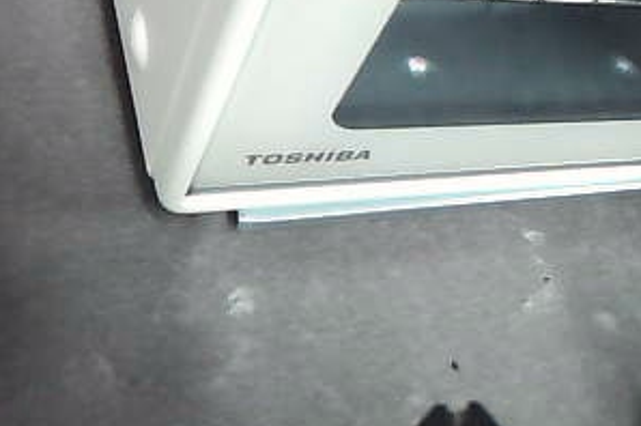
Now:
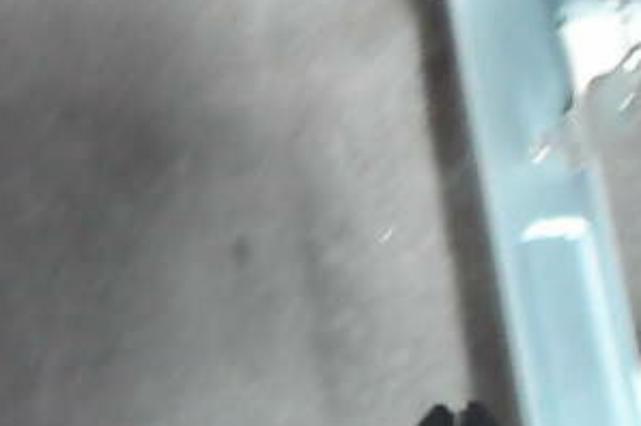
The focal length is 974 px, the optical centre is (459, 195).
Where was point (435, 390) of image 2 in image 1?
out of view
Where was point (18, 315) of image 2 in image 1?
out of view
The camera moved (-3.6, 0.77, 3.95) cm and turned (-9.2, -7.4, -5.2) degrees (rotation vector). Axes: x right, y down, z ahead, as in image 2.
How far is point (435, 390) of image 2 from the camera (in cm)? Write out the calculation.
Match in image 1: out of view, so can't triangulate
Estimated depth ≈ 26.5 cm
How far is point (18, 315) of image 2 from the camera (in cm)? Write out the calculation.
Match in image 1: out of view, so can't triangulate
Estimated depth ≈ 23.7 cm
